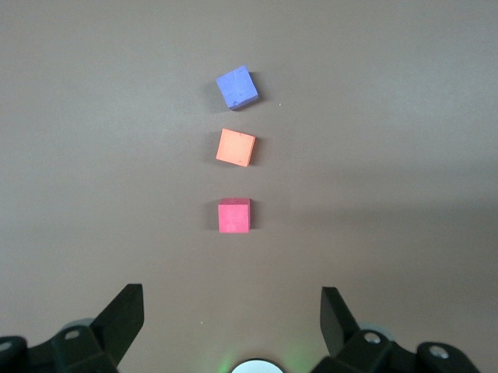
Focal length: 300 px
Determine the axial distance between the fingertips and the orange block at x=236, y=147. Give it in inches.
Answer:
Something like 17.0 inches.
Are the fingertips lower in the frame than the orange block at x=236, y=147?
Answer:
Yes.
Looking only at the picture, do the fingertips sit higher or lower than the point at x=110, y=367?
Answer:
In the picture, the fingertips appear higher than the point at x=110, y=367.
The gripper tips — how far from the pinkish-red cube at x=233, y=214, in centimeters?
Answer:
Distance is 44.0 centimeters.
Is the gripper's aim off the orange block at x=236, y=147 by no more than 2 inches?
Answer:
No
